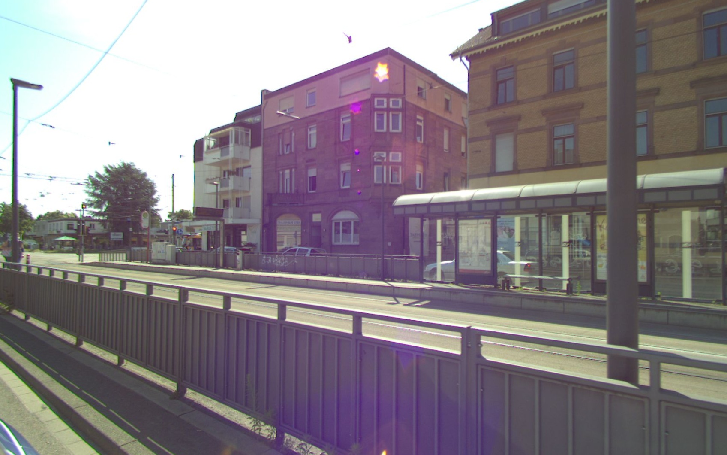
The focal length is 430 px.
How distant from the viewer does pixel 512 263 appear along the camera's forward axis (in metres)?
15.3

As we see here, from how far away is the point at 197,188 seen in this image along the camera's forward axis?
4502cm

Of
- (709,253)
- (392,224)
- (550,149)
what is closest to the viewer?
(709,253)

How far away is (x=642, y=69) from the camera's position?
1.70 meters

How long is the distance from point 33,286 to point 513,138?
21925mm

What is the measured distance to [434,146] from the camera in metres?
33.3

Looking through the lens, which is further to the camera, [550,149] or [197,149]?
[197,149]

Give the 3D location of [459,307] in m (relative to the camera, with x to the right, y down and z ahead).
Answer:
(2.51, 2.04, 11.30)

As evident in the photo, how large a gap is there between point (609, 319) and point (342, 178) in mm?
24096

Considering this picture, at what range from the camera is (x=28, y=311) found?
286 inches

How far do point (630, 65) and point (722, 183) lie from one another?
938 centimetres

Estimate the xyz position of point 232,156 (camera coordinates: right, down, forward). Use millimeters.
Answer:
(-11653, -6077, 37801)

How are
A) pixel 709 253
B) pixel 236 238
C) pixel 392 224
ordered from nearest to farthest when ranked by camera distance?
pixel 709 253, pixel 392 224, pixel 236 238

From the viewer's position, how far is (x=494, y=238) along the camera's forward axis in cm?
1353

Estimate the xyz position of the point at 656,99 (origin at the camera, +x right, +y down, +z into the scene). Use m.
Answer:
(1.15, -0.49, 1.71)

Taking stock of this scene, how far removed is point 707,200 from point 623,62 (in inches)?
440

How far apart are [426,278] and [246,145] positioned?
28.7 metres

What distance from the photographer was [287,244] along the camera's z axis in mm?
34824

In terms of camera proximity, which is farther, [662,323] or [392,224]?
[392,224]

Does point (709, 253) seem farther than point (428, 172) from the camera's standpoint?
No

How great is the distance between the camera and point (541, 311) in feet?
34.1

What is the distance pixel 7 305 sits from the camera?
26.7 feet

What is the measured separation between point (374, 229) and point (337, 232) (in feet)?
12.8
